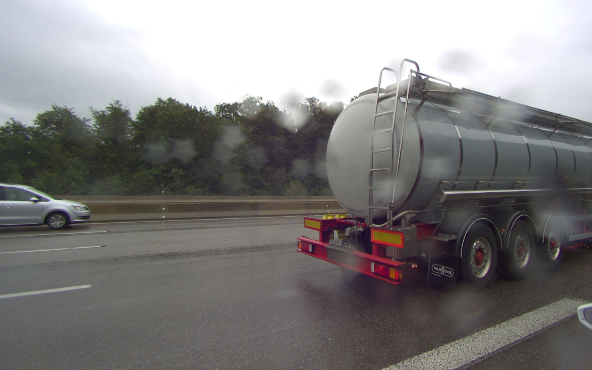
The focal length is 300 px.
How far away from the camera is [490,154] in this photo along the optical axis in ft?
17.3

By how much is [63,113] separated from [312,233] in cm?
8383

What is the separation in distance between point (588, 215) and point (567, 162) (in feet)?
8.19

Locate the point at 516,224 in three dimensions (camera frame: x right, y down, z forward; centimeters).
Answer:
(385, 63, 535)

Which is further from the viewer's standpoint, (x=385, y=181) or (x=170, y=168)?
(x=170, y=168)

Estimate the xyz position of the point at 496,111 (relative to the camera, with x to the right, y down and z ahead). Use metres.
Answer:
(4.00, -1.47, 6.13)

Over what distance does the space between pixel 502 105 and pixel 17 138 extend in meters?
73.9

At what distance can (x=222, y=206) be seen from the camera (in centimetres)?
1759

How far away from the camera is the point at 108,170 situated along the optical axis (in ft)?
222

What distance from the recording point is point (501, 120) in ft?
19.7

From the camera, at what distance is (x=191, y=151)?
64181mm

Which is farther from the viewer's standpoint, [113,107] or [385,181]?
[113,107]

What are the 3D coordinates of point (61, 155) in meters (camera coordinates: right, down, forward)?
(-45.79, -5.98, 58.78)

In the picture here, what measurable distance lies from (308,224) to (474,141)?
120 inches

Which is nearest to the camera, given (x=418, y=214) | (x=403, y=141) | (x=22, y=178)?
(x=403, y=141)

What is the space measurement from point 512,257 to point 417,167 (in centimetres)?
265

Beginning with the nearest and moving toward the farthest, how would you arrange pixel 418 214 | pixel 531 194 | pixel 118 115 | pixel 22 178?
pixel 418 214, pixel 531 194, pixel 22 178, pixel 118 115

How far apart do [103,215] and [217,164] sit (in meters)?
54.2

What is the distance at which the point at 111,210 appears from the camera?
48.6 ft

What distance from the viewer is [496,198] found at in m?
5.83

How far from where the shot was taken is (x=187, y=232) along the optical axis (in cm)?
1024

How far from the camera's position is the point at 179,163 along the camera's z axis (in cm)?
6702

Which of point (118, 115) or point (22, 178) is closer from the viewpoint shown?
point (22, 178)
